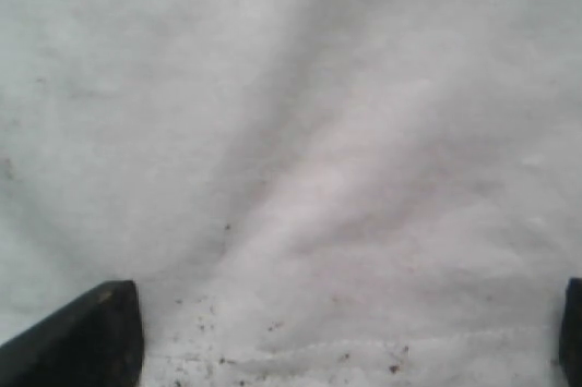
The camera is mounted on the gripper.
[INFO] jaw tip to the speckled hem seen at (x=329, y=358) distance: 0.010 meters
